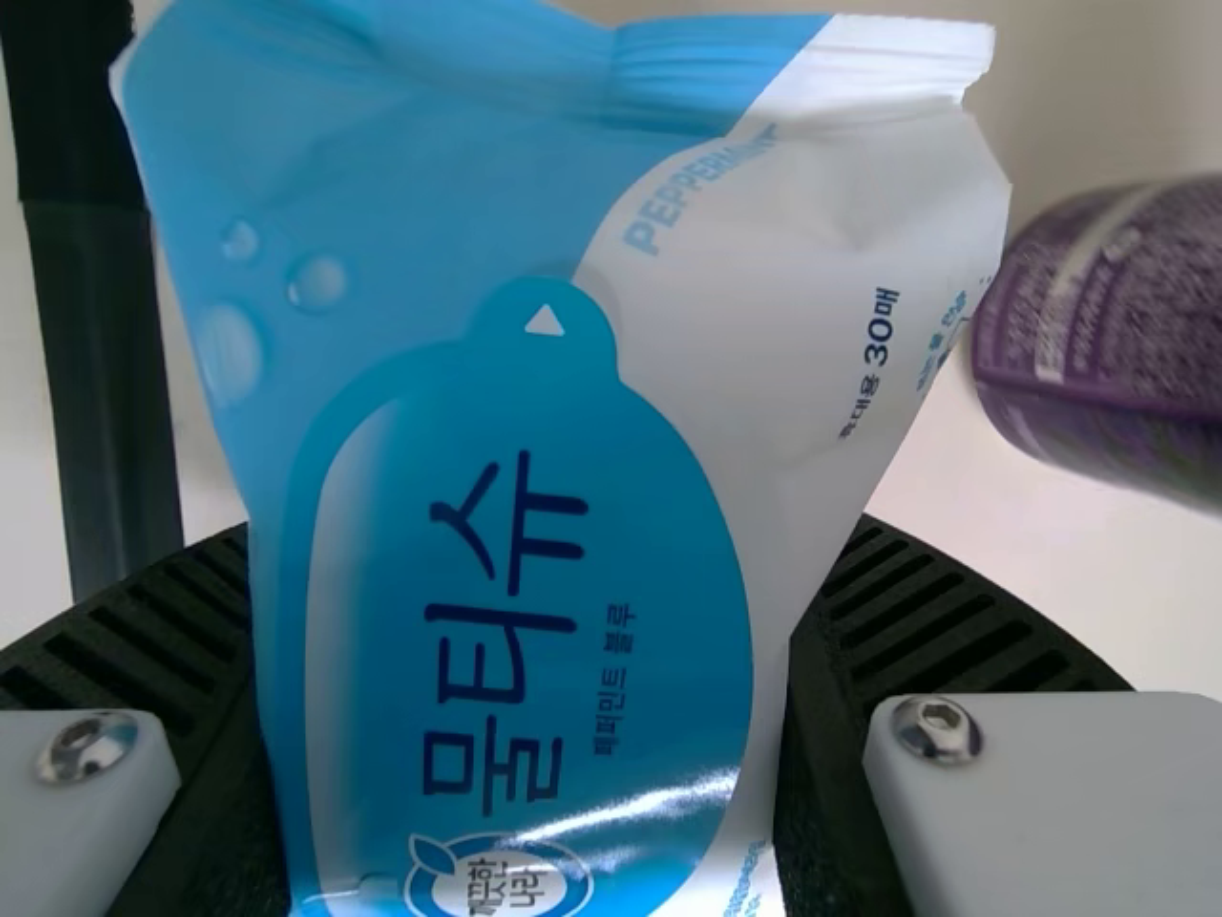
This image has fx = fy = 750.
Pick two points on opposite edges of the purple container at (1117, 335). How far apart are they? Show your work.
Real size ~ 5.2 cm
Opposite edges: (1095, 190), (1095, 478)
Size in the image = 478 - 190 = 288 px
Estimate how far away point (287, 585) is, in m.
0.068
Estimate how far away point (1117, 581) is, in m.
0.171
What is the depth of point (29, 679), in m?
0.072
